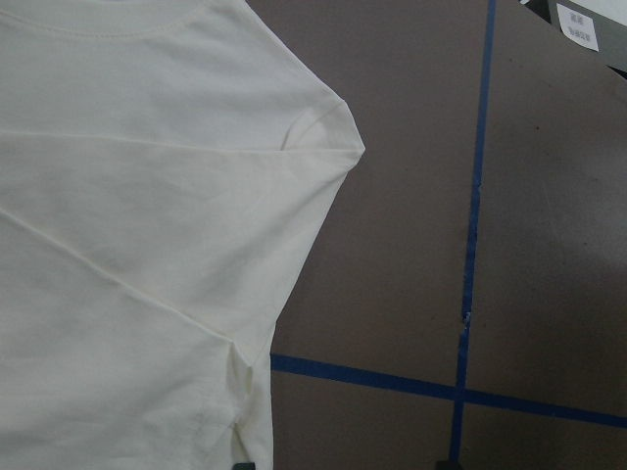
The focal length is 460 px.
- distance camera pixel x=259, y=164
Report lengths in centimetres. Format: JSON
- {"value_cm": 30.1}
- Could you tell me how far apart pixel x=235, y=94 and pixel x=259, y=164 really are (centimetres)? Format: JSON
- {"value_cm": 4.9}
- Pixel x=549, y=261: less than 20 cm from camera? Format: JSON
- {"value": false}
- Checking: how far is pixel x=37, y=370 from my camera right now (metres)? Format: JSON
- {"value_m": 0.219}
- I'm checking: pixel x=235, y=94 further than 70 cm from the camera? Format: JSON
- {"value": false}
